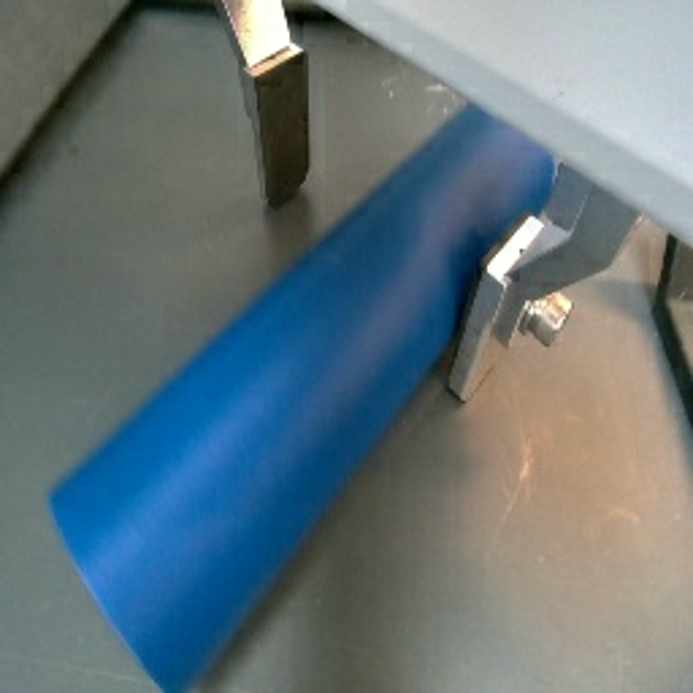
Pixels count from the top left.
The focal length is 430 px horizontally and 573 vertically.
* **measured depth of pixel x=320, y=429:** 0.093 metres
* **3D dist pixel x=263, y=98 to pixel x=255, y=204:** 0.030 metres
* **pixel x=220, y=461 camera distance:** 0.085 metres
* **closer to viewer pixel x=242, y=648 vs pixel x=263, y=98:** pixel x=242, y=648
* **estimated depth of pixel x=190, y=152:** 0.185 metres
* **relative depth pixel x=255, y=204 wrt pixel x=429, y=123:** -0.031 metres
